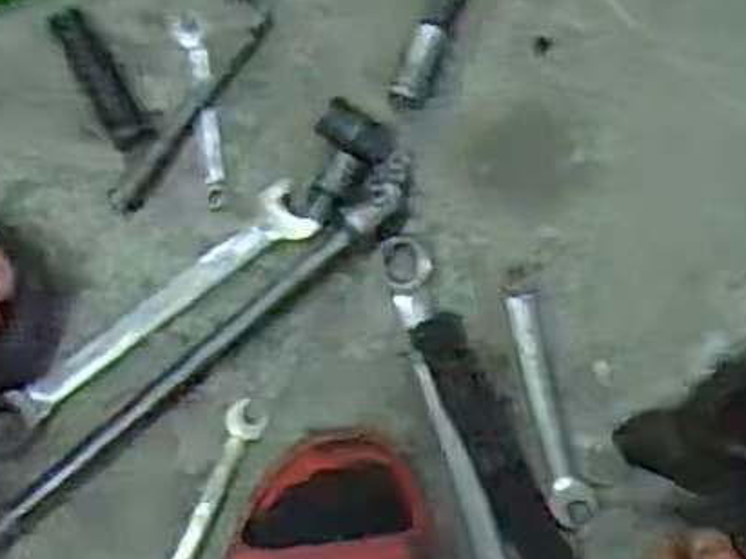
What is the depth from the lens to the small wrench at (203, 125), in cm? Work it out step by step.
Opposite edges: (183, 13), (223, 203)
Actual span across the line of sight ≈ 10.7 cm
Span in pixels = √((223 - 183)² + (203 - 13)²) = 194 px
Focal length ≈ 1080 px
Distance = focal length × actual span / span in pixels = 1080 × 10.7 / 194 = 59.6 cm
